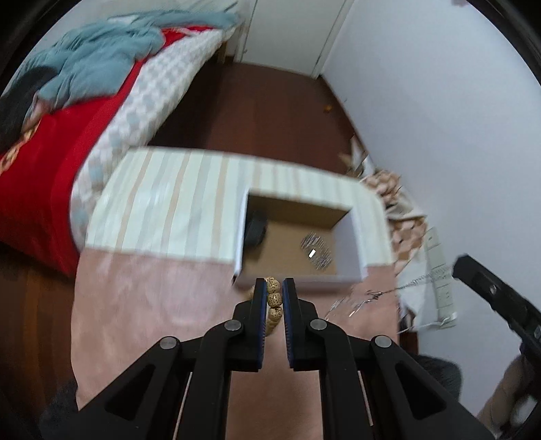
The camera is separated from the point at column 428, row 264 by 724 millimetres.
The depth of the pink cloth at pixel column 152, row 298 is 248 millimetres.
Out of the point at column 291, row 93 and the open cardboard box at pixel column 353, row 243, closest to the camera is the open cardboard box at pixel column 353, row 243.
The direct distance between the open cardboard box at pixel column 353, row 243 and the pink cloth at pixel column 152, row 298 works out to 313 millimetres.
